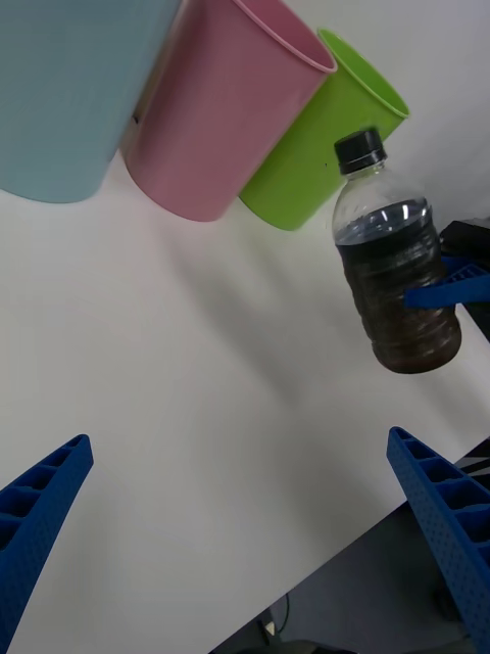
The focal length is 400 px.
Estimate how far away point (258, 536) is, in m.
0.331
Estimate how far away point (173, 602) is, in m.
0.272
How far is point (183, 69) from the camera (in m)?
0.390
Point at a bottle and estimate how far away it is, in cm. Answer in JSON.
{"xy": [383, 237], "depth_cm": 28.2}
